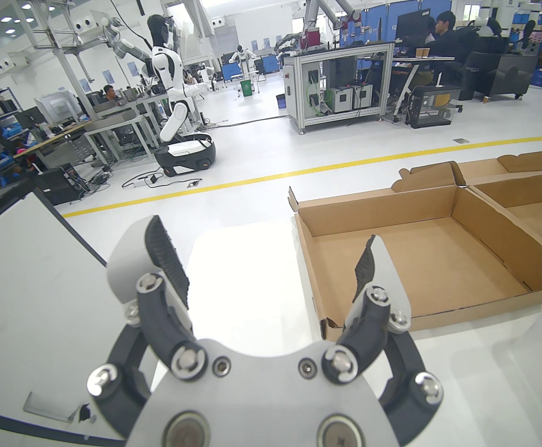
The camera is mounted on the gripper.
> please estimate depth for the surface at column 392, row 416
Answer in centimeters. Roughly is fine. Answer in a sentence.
In this image, the depth of the surface at column 392, row 416 is roughly 5 centimeters.
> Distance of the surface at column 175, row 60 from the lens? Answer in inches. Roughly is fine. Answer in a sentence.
The camera sees the surface at column 175, row 60 at a depth of 78 inches.
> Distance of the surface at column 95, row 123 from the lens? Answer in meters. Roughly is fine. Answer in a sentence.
The surface at column 95, row 123 appears at a camera distance of 2.83 meters.
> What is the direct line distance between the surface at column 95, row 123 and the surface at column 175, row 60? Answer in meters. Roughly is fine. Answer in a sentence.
The distance separating the surface at column 95, row 123 and the surface at column 175, row 60 is roughly 1.80 meters.
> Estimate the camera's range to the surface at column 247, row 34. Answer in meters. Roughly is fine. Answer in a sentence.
From the lens, the surface at column 247, row 34 is about 5.40 meters away.
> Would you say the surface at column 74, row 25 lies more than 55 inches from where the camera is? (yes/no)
Yes.
